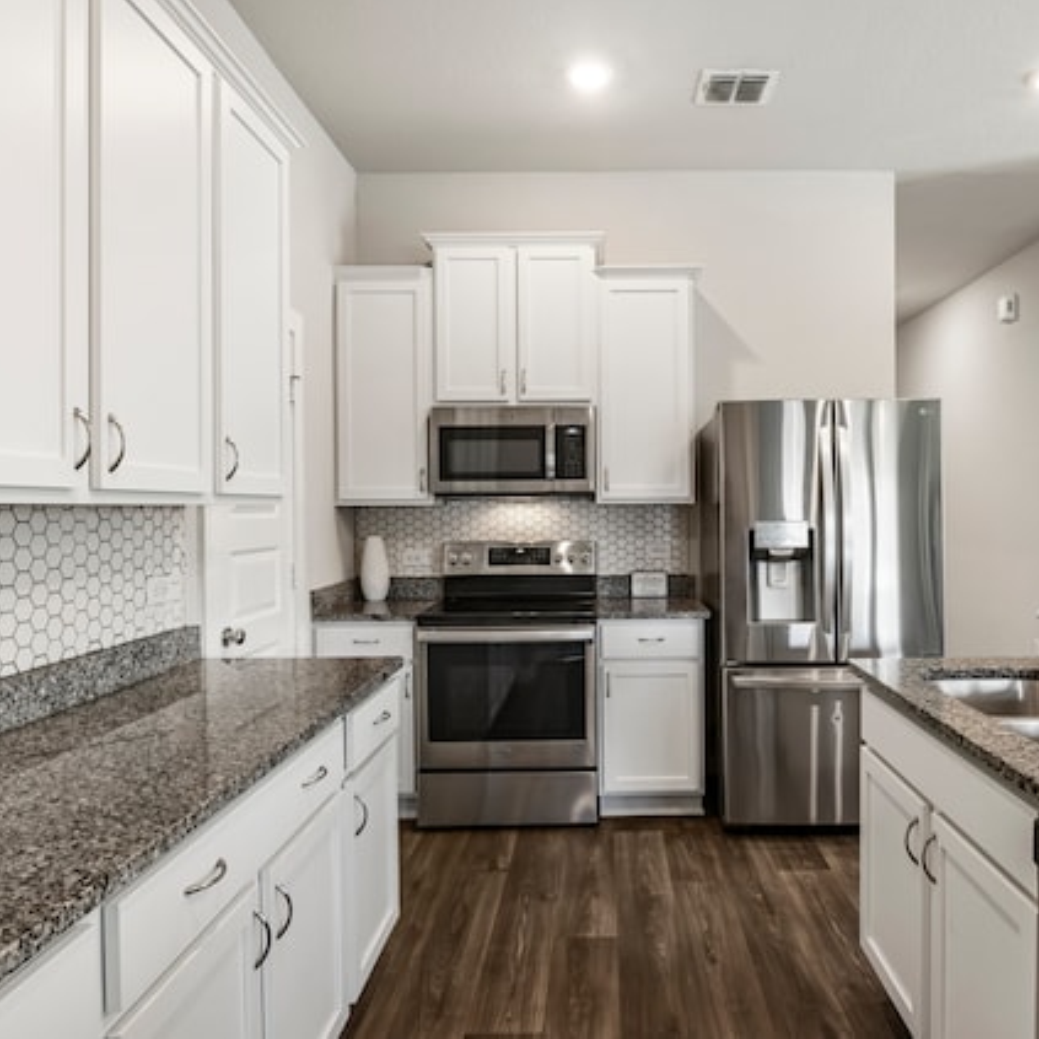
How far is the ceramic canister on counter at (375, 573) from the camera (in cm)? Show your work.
Opposite edges: (375, 534), (375, 603)
Actual size ≈ 32.0 cm
Size in pixels = 603 - 534 = 69 px
Focal length ≈ 770 px
Distance from the camera = focal length * actual size / size in pixels = 770 * 32.0 / 69 = 357.1 cm
